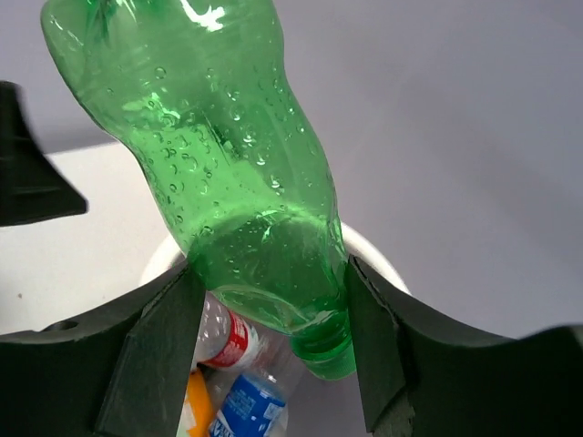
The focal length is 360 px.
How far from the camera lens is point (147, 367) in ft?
0.271

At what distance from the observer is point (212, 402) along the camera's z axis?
0.424 meters

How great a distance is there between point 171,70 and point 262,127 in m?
0.029

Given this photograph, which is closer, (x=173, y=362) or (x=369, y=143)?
(x=173, y=362)

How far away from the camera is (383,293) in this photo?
100mm

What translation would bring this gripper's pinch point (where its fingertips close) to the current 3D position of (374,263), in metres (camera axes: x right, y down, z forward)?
(0.090, 0.023, 0.211)

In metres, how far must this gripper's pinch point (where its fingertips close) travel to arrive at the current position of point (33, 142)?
0.230

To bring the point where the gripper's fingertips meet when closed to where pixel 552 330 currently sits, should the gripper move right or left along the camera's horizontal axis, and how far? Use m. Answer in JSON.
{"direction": "right", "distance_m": 0.032}

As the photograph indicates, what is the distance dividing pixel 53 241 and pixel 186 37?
0.556 metres

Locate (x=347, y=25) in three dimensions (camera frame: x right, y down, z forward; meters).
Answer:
(0.087, -0.311, 0.552)

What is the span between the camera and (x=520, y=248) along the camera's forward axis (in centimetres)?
48.2

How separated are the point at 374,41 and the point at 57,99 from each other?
54.8cm

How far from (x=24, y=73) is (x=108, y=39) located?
62.8cm

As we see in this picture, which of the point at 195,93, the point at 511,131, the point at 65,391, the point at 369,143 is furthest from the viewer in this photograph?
the point at 369,143

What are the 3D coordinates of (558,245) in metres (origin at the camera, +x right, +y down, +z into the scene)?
(0.340, 0.027, 0.449)

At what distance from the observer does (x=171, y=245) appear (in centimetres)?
28.4

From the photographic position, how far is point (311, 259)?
0.123 m

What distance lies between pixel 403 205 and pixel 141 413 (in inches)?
21.93

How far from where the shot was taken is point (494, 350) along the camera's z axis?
0.042 m

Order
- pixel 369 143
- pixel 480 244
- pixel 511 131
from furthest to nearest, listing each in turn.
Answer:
pixel 369 143
pixel 480 244
pixel 511 131

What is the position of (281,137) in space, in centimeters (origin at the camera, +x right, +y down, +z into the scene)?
(-0.3, -2.7, 11.1)

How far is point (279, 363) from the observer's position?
44.3cm

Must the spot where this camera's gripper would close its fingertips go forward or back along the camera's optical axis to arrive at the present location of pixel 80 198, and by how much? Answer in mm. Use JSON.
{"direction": "forward", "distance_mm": 161}

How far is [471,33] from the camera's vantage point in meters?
0.443

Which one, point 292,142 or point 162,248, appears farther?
point 162,248

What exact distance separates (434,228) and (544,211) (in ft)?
0.493

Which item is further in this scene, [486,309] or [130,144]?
[486,309]
